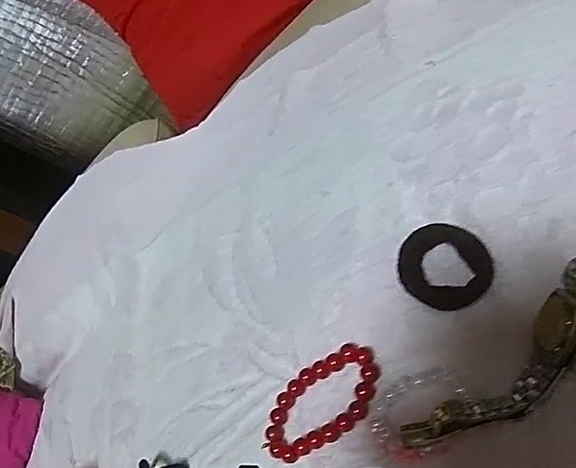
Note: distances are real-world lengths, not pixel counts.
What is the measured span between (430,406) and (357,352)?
5.3cm

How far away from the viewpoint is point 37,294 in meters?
0.761

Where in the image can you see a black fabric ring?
[445, 268]

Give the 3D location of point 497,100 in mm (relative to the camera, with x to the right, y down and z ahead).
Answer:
(112, -77, 262)

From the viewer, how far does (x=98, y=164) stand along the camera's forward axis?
0.745 m

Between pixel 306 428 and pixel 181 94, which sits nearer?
pixel 306 428

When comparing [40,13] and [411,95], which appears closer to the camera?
[411,95]

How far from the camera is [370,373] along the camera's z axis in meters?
0.240

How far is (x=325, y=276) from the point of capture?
0.981 feet

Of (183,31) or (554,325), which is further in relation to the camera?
(183,31)

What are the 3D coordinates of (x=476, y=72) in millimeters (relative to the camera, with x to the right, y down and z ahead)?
(109, -100, 285)

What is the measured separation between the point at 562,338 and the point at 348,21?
38.3cm

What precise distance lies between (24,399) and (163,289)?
439mm

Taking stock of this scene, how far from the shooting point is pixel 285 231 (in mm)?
356

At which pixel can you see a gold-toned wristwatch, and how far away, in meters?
[532,366], 0.184 meters

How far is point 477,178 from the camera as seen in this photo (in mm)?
249

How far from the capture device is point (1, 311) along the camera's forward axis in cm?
85.5

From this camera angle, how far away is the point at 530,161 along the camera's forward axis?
229 millimetres
